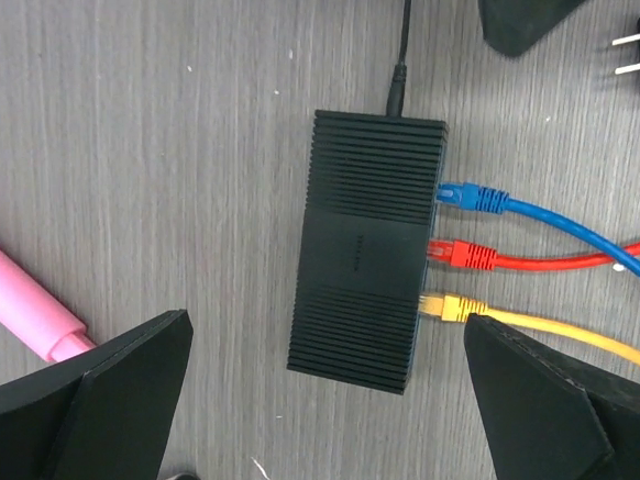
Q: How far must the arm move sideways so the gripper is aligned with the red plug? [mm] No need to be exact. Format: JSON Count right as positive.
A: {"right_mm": 66}
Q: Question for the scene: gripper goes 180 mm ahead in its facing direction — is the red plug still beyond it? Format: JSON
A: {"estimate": false}
